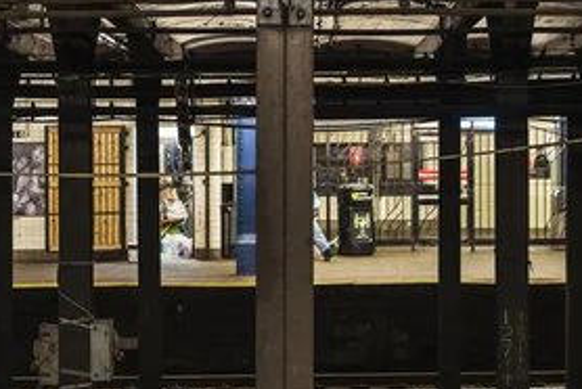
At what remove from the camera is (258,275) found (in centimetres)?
303

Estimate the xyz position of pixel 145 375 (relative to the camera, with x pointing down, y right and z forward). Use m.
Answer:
(1.34, -1.07, 7.34)

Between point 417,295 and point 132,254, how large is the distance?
7.14 meters

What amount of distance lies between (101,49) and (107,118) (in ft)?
3.94

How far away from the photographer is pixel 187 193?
17130 mm

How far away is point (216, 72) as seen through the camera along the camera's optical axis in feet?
19.4

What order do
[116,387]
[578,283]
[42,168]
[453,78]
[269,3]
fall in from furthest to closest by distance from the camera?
[42,168]
[116,387]
[578,283]
[453,78]
[269,3]

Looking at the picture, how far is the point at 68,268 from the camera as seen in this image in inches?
207

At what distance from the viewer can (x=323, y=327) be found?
1037cm

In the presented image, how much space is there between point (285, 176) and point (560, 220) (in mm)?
15271

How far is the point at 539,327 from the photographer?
10302mm

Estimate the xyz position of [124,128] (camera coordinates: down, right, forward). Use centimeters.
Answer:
(-87, -218, 1301)

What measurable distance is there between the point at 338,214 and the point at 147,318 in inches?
389

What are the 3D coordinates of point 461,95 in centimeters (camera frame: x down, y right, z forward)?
(-64, 110, 629)

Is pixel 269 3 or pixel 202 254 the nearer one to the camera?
pixel 269 3

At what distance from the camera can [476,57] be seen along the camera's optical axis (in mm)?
6065

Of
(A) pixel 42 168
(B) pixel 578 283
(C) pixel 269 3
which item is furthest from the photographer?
(A) pixel 42 168

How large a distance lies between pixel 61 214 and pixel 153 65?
3.84 feet

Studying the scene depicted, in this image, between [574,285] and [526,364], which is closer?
[526,364]

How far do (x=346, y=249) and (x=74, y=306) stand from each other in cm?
1124

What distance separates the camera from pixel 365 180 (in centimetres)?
1671

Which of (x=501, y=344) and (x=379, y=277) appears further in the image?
(x=379, y=277)

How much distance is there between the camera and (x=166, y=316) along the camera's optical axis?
10.5 meters
